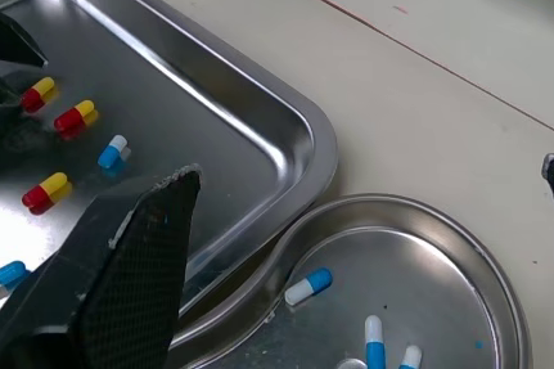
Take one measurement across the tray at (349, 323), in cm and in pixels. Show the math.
Physical span ~ 12.5 cm
Edges: (198, 323), (525, 323)
Span in pixels = 525 - 198 = 327 px
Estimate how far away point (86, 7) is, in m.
0.35
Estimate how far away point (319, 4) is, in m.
0.36
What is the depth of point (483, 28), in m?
0.34
